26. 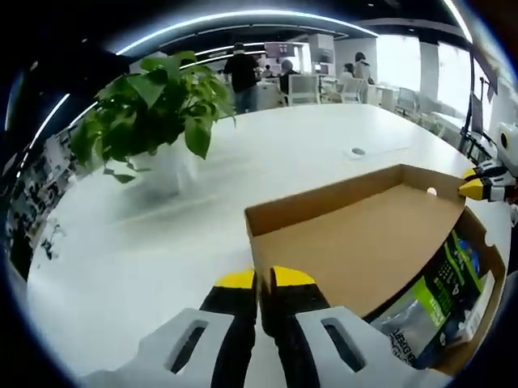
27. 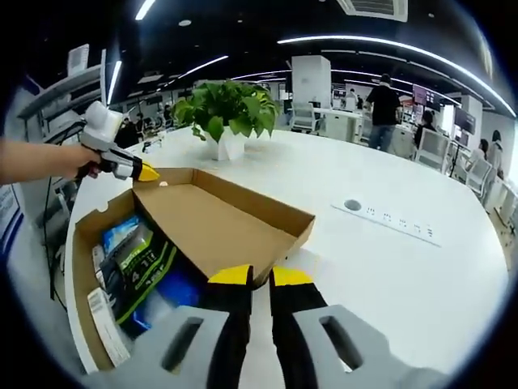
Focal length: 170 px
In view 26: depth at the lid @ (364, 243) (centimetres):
15.4
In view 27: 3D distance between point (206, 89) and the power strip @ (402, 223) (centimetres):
61.6
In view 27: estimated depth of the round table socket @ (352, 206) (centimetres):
33.7
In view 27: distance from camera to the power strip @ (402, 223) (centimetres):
26.9
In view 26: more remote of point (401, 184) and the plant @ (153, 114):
point (401, 184)
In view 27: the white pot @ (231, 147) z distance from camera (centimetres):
58.5
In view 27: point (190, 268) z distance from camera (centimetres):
15.4
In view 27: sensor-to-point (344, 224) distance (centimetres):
29.3
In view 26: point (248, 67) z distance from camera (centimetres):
203.5
